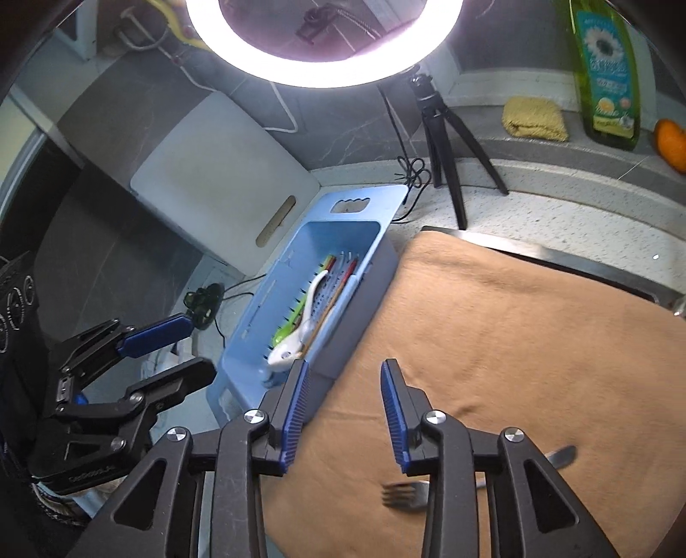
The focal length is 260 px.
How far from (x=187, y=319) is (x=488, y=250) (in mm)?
287

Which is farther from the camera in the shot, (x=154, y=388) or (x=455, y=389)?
(x=455, y=389)

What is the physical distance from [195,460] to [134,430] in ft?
0.177

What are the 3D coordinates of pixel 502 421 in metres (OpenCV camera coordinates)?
(0.132, 0.103, 0.177)

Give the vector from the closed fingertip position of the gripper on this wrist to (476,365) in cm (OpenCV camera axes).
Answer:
(11.9, 2.4, 8.5)

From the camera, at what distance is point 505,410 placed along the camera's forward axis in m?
0.180

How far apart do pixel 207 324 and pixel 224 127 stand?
462 millimetres

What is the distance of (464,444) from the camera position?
0.063 meters

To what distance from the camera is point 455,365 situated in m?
0.225

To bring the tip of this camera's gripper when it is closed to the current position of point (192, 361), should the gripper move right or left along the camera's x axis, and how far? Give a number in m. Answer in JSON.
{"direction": "left", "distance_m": 0.082}

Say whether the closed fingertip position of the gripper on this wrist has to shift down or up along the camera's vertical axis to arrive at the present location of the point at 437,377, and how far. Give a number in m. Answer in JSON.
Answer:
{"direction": "down", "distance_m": 0.037}

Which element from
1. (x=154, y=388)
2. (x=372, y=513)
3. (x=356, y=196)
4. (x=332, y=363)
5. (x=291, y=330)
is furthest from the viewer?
(x=291, y=330)

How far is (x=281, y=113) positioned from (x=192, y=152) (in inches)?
7.68

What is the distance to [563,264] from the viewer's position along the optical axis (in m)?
0.230

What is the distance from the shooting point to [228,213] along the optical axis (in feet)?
1.631

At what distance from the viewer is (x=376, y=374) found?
264mm

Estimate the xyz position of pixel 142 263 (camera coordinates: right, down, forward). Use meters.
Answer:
(-0.587, -0.101, 0.604)

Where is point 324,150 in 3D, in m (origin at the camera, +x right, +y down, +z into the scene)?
(-0.043, -0.309, 0.492)

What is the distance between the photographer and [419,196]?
0.414 meters

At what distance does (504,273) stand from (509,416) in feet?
0.451

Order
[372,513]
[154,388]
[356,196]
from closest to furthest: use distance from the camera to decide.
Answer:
[154,388] → [372,513] → [356,196]

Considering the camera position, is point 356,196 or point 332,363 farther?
point 356,196

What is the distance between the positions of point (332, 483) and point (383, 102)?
49.4cm

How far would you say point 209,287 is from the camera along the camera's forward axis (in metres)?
0.656

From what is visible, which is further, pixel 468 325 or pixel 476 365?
pixel 468 325

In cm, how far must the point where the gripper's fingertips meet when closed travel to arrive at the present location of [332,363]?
16.1

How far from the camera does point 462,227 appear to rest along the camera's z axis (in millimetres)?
334
